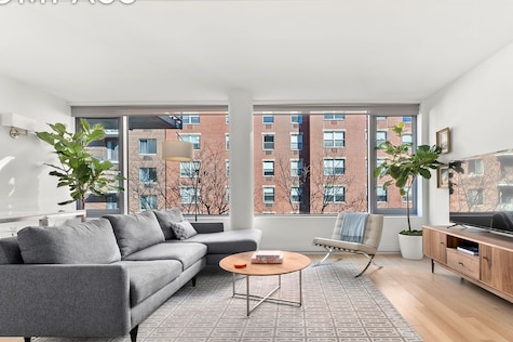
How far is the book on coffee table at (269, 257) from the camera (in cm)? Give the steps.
Edge pixels: (251, 257), (283, 257)
Real size: about 32.0 cm
Apparent size = 283 - 251 = 32 px
Focal length: about 310 px
Distance from the camera = focal length * real size / apparent size = 310 * 32.0 / 32 = 310.0 cm
